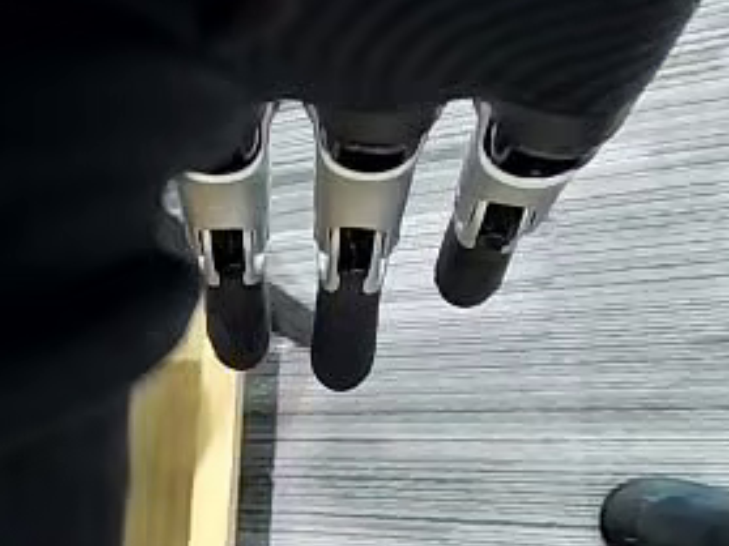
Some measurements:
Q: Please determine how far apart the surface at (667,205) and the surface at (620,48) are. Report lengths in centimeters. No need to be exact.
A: They're about 55 centimeters apart.
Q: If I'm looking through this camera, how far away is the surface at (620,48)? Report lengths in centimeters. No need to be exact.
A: About 8 centimeters from the camera.
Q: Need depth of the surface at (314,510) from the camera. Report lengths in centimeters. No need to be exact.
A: It's about 62 centimeters away.
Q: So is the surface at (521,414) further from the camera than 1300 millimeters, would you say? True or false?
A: false
